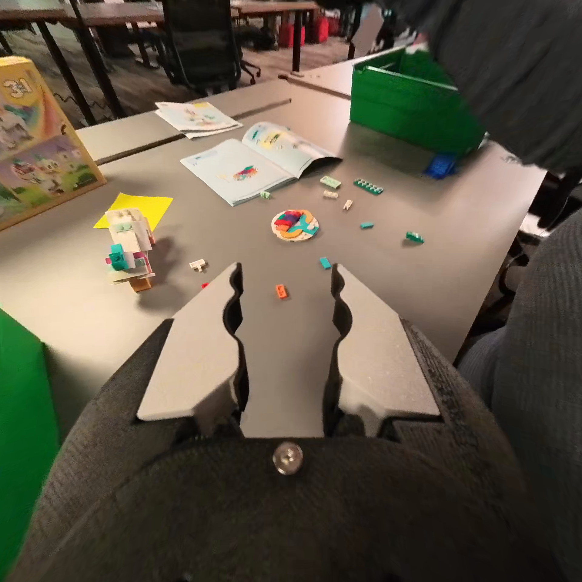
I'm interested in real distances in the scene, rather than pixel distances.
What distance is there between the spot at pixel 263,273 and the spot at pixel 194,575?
~25 cm
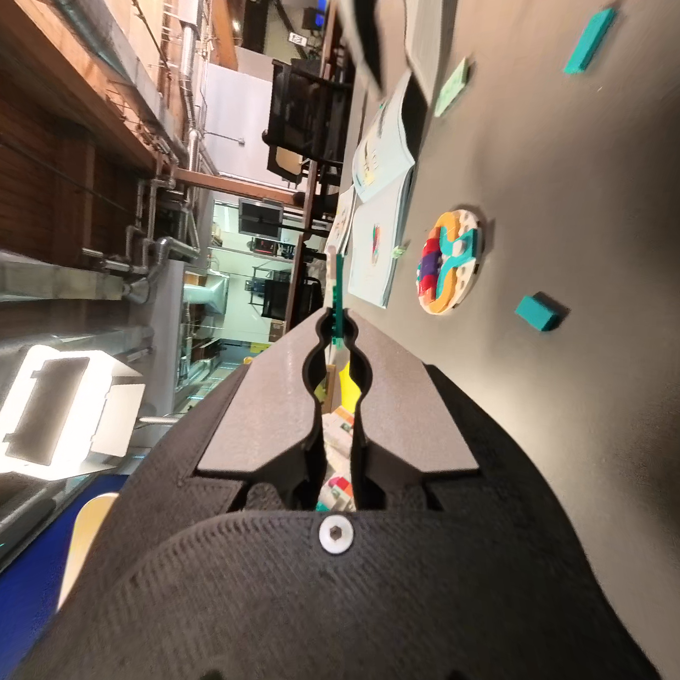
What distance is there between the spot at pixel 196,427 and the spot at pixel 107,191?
~552 cm
